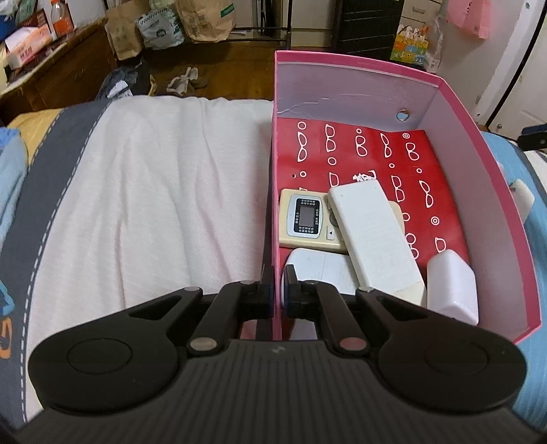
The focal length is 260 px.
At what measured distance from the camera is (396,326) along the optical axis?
6.4cm

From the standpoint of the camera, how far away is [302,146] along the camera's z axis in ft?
0.924

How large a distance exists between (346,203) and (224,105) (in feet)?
0.819

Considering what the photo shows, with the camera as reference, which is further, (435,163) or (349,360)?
(435,163)

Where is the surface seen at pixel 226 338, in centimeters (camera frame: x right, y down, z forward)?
(-1.4, 3.4, 6.4)

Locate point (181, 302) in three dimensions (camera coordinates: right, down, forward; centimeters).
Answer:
(-3.3, 3.1, 8.2)

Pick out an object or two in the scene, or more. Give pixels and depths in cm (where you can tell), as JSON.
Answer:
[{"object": "white charger", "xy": [451, 287], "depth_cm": 16.9}, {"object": "long white remote", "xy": [373, 236], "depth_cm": 20.7}, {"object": "white sheet", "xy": [154, 205], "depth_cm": 27.4}, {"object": "pink box", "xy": [496, 191]}, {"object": "flat white block", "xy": [321, 270], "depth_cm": 20.9}, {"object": "screen", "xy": [304, 219], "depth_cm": 23.6}]

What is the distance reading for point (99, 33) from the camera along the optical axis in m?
0.557

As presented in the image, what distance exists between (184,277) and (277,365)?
205mm

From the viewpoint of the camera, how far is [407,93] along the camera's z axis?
0.854 feet

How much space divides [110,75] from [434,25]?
183.0cm

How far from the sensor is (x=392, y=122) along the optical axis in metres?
0.302

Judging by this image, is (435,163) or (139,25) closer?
(435,163)

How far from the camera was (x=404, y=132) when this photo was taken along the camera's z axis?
29.6cm

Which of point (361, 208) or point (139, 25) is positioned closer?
point (361, 208)

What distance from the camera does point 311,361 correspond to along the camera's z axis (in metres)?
0.055

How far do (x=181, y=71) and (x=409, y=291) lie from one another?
142.7 cm

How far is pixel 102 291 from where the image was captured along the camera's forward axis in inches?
8.63
